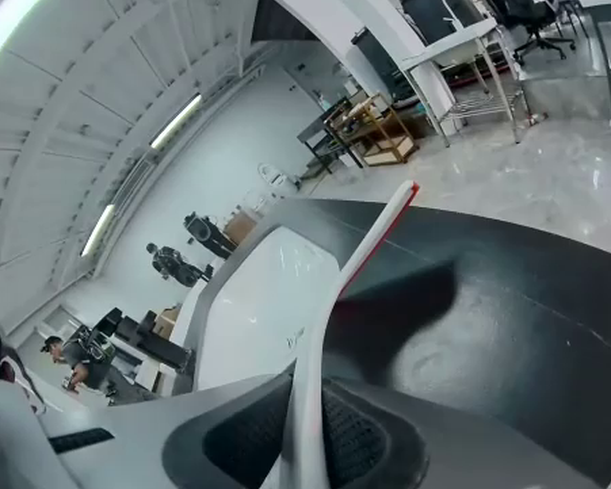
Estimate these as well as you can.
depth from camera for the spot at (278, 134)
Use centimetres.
approximately 445.5 centimetres
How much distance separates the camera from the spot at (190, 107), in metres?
approximately 3.003 metres
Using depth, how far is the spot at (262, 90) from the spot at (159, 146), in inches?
approximately 99.3 inches
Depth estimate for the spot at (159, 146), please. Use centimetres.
approximately 362.8 centimetres
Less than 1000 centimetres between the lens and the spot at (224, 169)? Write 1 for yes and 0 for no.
1
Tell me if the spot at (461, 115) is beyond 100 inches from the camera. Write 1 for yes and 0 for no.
0
